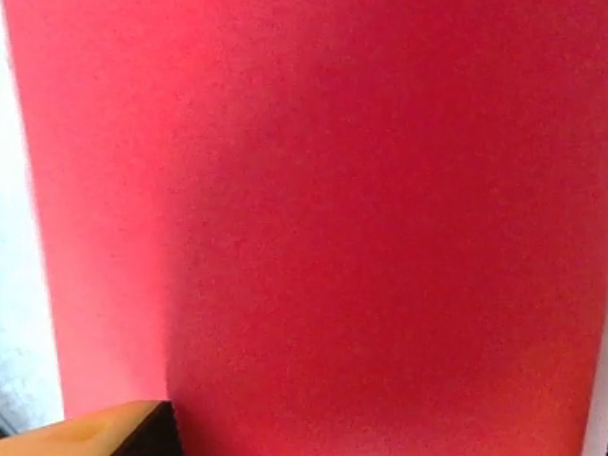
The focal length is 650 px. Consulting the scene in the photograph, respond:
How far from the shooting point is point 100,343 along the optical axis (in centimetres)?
10.4

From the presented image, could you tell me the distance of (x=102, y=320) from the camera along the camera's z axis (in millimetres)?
102

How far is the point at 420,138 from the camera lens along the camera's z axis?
71mm

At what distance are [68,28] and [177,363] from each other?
0.154 ft

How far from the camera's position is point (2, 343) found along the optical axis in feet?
1.34

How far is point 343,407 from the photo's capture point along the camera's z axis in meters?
0.09

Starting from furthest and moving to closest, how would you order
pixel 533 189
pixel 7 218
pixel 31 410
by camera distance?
pixel 31 410, pixel 7 218, pixel 533 189

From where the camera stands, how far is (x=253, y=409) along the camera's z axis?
0.09 m

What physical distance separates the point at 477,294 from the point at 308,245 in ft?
0.07

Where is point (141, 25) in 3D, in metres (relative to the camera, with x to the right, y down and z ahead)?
(-0.019, -0.024, 0.077)

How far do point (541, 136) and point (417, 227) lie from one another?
0.02m

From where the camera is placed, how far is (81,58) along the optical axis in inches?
3.33

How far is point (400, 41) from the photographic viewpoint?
67 millimetres

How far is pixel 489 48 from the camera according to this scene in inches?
2.58

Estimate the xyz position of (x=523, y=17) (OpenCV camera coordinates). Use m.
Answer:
(0.023, -0.022, 0.064)

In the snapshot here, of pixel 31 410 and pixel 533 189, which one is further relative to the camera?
pixel 31 410

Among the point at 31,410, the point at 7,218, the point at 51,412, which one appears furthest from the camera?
the point at 31,410

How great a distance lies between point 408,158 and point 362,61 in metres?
0.01

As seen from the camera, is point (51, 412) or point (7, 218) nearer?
point (7, 218)

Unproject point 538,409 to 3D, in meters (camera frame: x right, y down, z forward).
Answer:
(0.032, 0.025, 0.087)

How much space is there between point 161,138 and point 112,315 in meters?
0.03

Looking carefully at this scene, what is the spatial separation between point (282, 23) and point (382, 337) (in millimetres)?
39

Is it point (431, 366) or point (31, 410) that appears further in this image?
point (31, 410)
